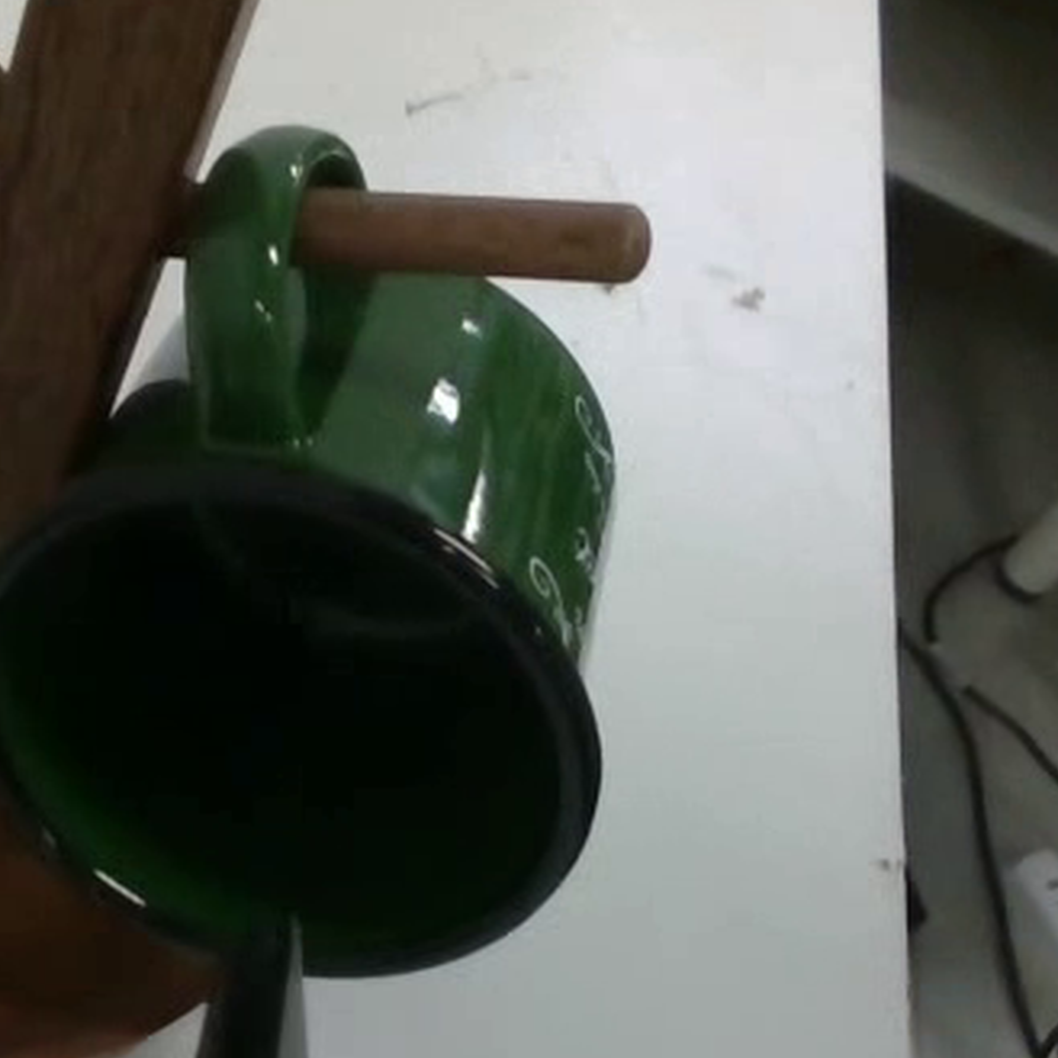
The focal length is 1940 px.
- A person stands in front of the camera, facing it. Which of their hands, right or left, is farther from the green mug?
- left
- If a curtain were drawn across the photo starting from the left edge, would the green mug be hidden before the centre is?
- yes
